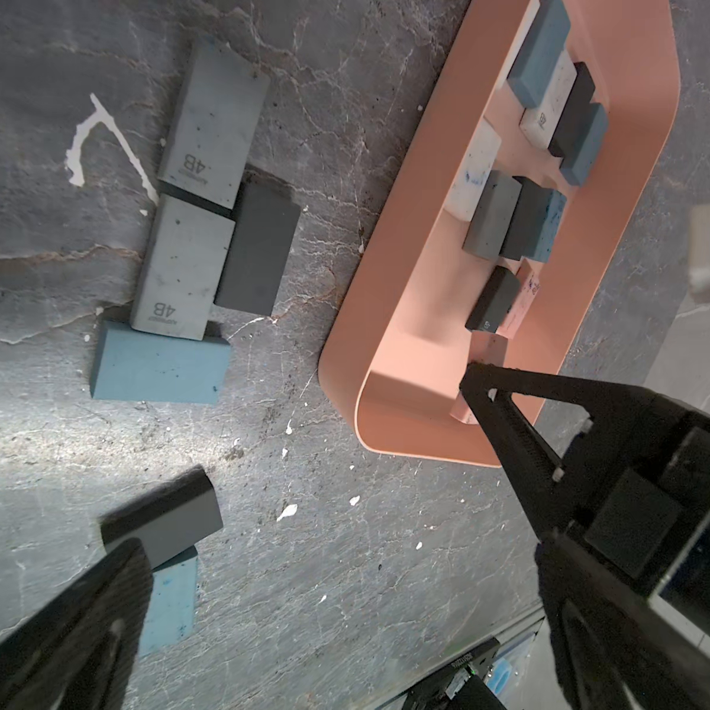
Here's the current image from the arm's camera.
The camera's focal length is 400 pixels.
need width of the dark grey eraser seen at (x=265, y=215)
around 0.02 m

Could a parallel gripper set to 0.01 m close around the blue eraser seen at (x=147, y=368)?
nope

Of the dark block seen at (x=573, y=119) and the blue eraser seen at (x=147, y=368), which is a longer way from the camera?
the dark block

